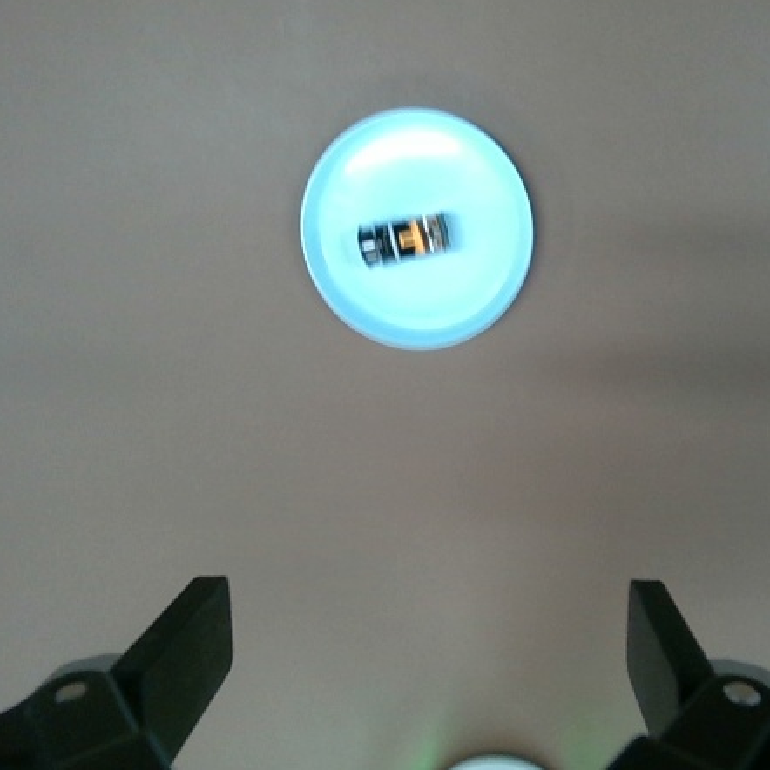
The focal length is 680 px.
Determine how far the end effector tips are from the switch.
=> 39.0 centimetres.
fingers to the plate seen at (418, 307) how far
=> 41.7 centimetres.
